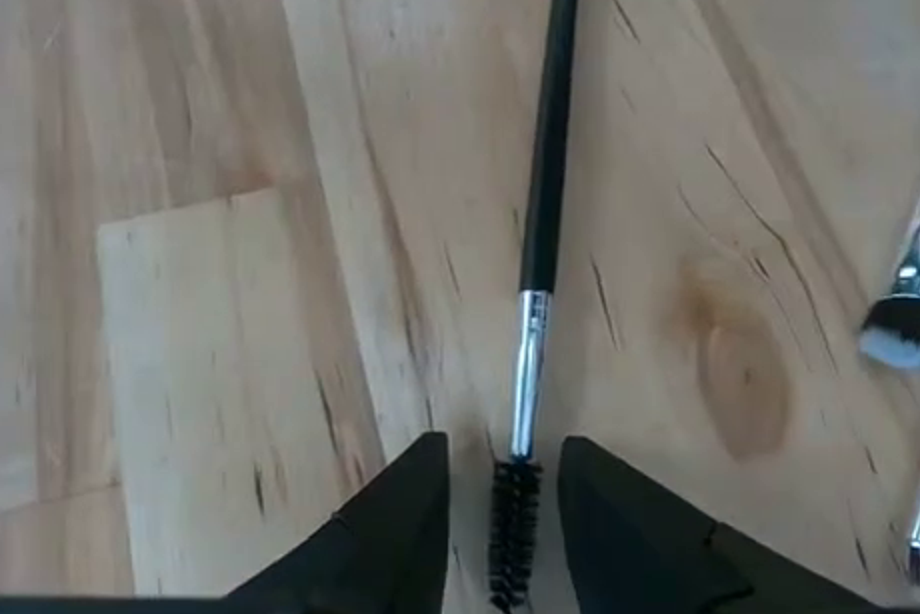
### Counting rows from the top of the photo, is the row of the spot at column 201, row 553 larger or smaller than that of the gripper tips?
Larger

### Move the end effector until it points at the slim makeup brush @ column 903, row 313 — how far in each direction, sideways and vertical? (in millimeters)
69 millimeters to the right, 24 millimeters up

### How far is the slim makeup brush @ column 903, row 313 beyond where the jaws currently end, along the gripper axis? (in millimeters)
Roughly 14 millimeters

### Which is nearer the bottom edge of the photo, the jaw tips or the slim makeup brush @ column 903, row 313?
The jaw tips

